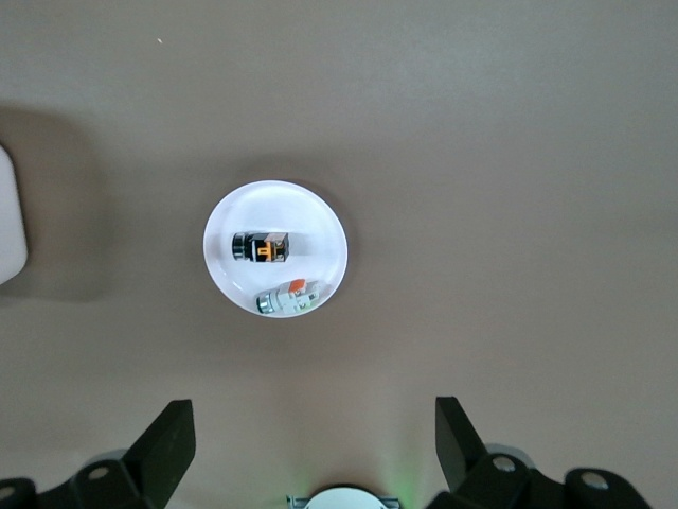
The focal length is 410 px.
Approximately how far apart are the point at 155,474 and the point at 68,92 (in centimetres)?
52.2

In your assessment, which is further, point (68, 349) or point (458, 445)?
point (68, 349)

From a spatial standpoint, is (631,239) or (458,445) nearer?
(458,445)

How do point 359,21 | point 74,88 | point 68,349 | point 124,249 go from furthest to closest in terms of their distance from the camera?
point 68,349 > point 124,249 > point 74,88 > point 359,21

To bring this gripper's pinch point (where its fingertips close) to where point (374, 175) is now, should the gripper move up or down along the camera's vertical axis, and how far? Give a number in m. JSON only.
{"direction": "up", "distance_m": 0.158}

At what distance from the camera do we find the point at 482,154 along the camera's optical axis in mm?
484

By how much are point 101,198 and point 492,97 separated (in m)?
0.497

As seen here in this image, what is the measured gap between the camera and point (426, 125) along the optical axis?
0.476m

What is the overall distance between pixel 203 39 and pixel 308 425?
545mm

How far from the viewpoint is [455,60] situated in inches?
17.79

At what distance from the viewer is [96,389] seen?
0.630 m

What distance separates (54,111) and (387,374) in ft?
1.802

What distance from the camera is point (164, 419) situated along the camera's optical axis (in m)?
0.132

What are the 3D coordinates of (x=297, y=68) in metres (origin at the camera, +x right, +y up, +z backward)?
(-0.050, 0.213, -0.462)

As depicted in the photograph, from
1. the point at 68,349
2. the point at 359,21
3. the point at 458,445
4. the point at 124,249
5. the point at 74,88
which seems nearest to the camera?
the point at 458,445

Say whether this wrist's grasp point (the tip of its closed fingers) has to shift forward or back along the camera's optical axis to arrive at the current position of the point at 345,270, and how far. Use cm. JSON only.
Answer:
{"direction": "forward", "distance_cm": 37.6}

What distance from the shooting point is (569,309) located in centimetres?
54.6

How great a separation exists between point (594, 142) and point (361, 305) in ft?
1.131

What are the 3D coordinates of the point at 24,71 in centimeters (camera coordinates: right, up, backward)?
(-37.1, 21.7, -47.7)

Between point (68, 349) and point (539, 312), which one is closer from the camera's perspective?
point (539, 312)

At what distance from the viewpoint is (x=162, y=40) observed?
0.459 meters

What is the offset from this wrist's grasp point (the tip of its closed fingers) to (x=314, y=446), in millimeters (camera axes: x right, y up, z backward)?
(-32, -242, -483)

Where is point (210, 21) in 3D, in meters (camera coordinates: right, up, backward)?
(-0.145, 0.260, -0.450)

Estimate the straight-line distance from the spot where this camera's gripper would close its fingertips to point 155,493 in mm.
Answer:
63

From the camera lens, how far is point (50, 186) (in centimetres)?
52.3

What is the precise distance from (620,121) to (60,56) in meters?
0.648

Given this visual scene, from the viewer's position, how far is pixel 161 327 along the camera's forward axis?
586mm
